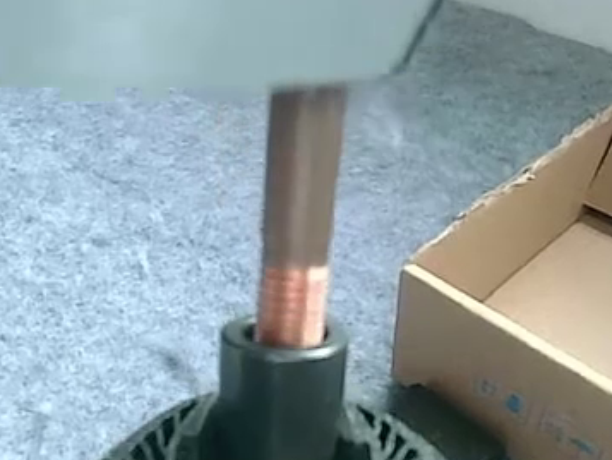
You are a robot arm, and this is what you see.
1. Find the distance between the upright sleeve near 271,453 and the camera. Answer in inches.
I'd say 4.2 in.
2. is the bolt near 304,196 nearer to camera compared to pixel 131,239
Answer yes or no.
yes
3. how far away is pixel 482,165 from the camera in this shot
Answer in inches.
About 14.8 in.
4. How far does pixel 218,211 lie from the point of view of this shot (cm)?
That's 34.8 cm.
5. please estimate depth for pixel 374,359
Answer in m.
That's 0.276 m.
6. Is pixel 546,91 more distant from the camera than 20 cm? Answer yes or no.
yes
